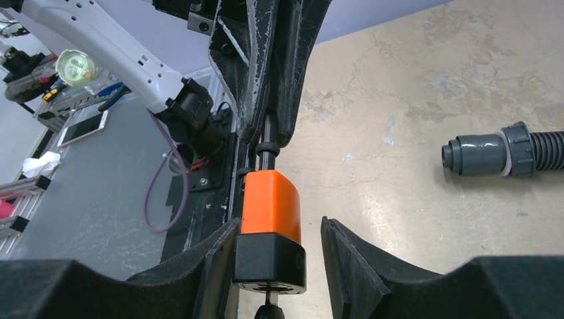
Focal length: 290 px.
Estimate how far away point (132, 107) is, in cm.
78.7
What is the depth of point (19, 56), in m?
1.338
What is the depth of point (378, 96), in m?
0.522
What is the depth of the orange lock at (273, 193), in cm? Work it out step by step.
Actual span ≈ 2.3 cm
Opposite edges: (271, 232), (275, 171)
Apparent span = √((275 − 271)² + (232 − 171)²) = 61 px
Depth = focal length × actual span / apparent span = 290 × 2.3 / 61 = 10.9 cm
